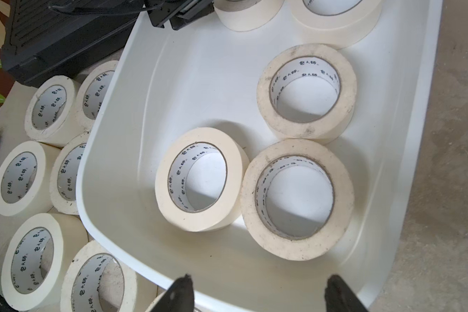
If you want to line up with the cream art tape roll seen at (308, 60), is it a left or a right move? The cream art tape roll seen at (308, 60)? right.
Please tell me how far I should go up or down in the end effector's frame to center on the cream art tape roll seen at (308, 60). Just 5.5 cm up.
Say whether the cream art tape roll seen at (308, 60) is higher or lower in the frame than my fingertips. In the frame, the cream art tape roll seen at (308, 60) appears higher than the fingertips.
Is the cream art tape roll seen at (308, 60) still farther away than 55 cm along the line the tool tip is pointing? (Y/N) N
